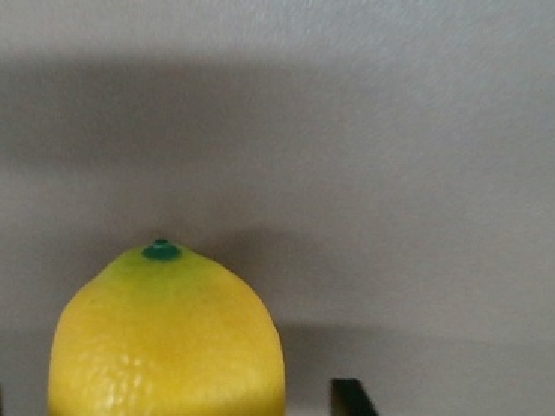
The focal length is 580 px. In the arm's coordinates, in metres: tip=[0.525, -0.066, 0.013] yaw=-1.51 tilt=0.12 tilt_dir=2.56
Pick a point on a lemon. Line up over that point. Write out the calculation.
Lemon: pixel (167, 398)
Going straight down, the gripper lands at: (166, 394)
Gap right in the picture ≈ 0.007 m
Gap up in the picture ≈ 0.026 m
Picture right, in the arm's axes = (cos(yaw), sin(yaw)) = (cos(-1.51), sin(-1.51)) = (0.061, -0.998)
Picture up, in the arm's axes = (-sin(yaw), cos(yaw)) = (0.998, 0.061)
Move = gap right * picture right + gap up * picture up = 0.007 * (0.061, -0.998) + 0.026 * (0.998, 0.061) = (0.026, -0.005) m
Target = tip + move = (0.525, -0.066) + (0.026, -0.005) = (0.551, -0.071) m
Length of the move = sqrt(0.026^2 + (-0.005)^2) = 0.026 m
Lined up before moving (within 0.02 m)? 0.026 >= 0.02, so no
